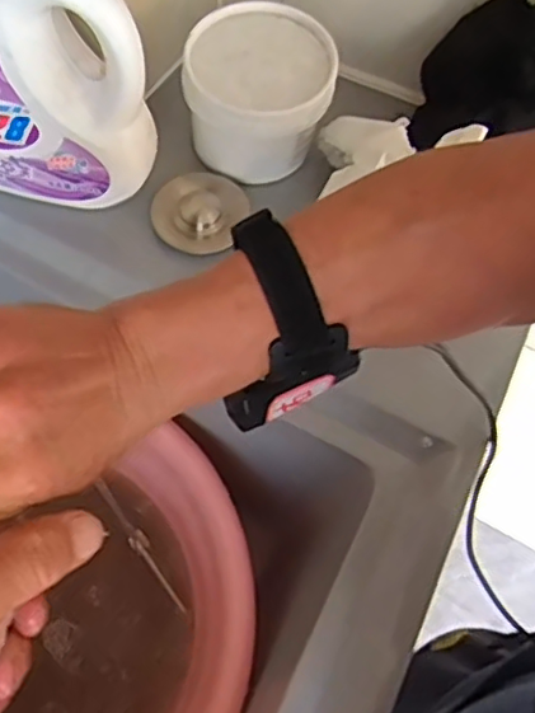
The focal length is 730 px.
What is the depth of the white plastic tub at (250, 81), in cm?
64.5
